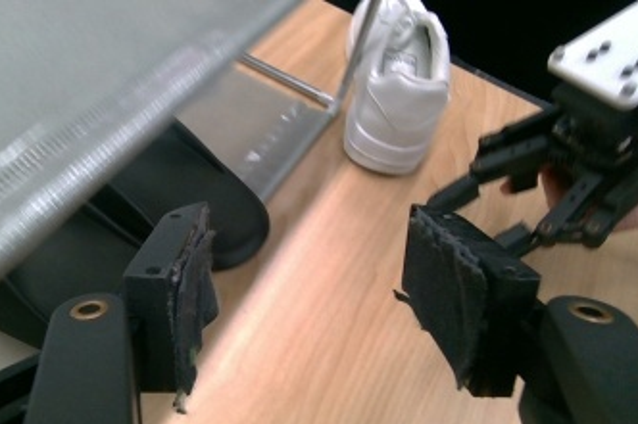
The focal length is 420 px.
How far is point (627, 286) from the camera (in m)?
0.386
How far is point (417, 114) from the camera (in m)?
0.354
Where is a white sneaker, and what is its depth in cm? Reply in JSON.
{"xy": [394, 87], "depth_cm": 34.4}
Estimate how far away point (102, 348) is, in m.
0.063
